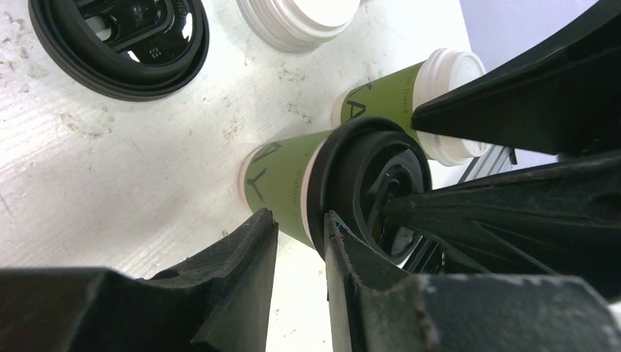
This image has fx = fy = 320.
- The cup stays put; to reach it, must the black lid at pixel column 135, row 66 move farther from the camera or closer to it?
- Farther.
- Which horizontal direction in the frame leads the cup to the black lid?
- Left.
